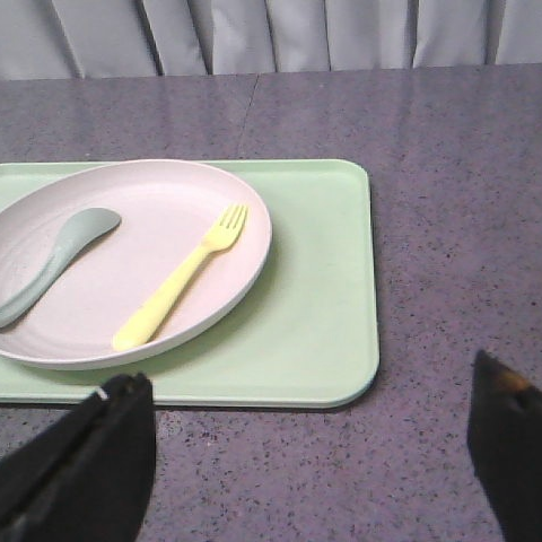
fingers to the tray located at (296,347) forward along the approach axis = 219 mm
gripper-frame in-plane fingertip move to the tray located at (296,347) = left by 5 mm; down by 110 mm
